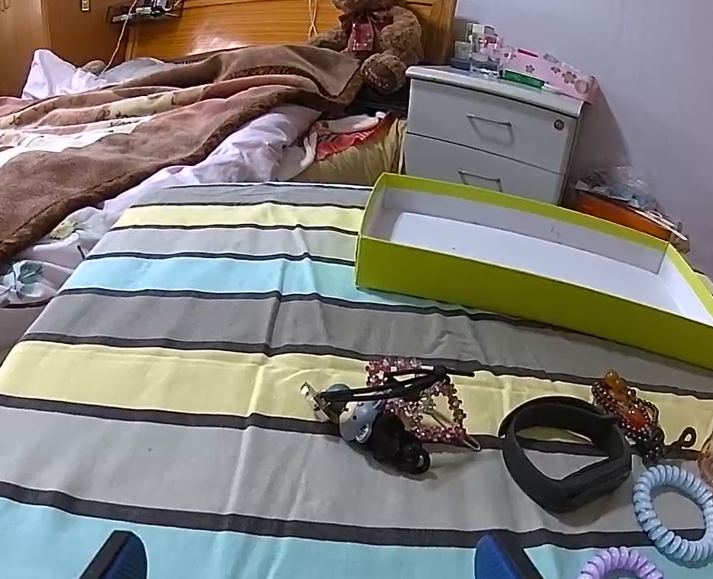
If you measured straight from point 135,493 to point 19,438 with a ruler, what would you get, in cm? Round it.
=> 7 centimeters
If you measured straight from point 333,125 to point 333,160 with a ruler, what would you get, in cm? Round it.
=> 14 centimeters
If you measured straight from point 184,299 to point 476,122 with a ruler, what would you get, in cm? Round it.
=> 96 centimeters
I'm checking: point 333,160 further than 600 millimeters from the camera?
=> yes
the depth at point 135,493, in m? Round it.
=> 0.16 meters
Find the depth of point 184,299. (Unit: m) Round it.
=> 0.28 meters
